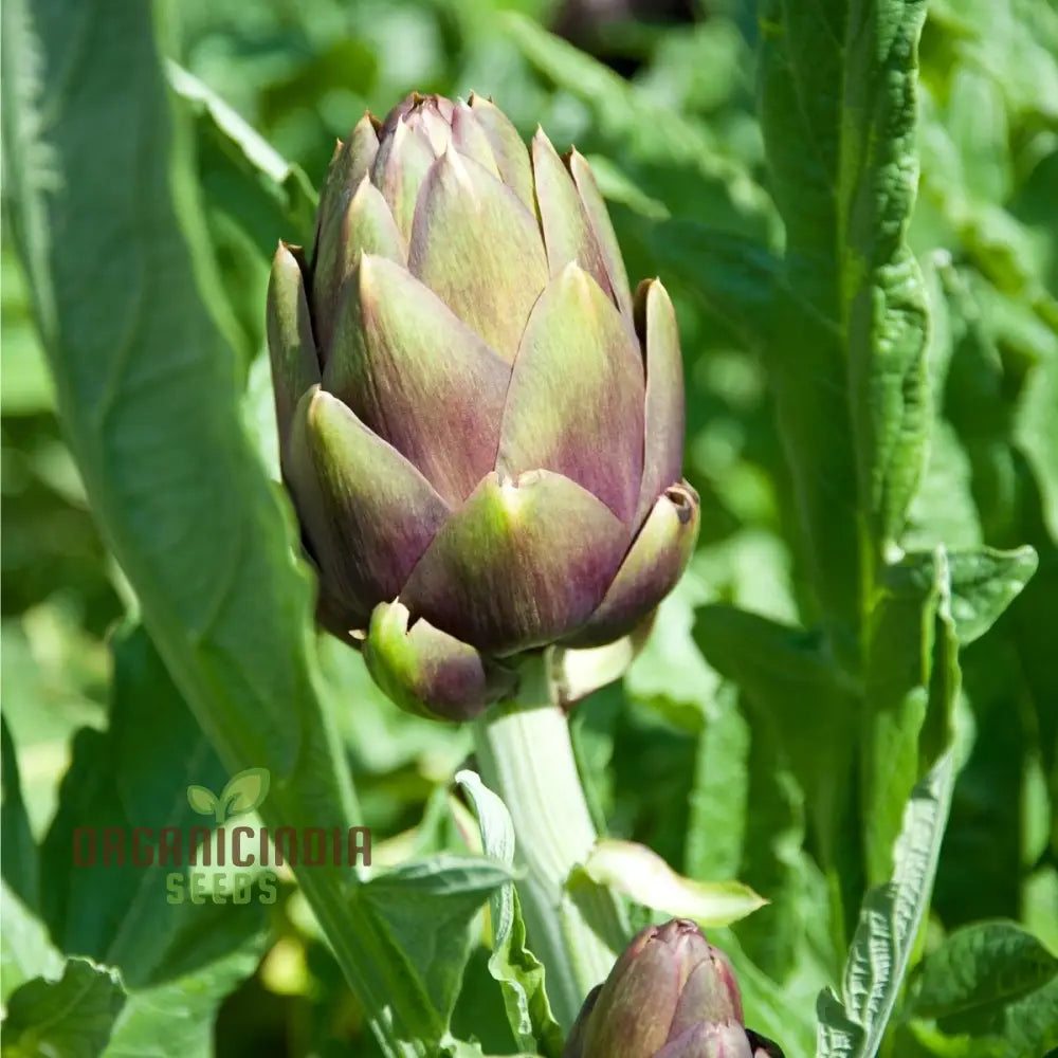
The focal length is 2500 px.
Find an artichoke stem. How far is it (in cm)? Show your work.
Location: (550, 841)
Edge pixels: (522, 667), (569, 1028)
Size in the image = √((569 - 522)² + (1028 - 667)²) = 364 px
True size ≈ 6.8 cm
Distance from the camera = focal length · true size / size in the image = 2500 · 6.8 / 364 = 46.7 cm
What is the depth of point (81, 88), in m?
0.382
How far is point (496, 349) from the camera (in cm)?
42.3
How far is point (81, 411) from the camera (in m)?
0.409
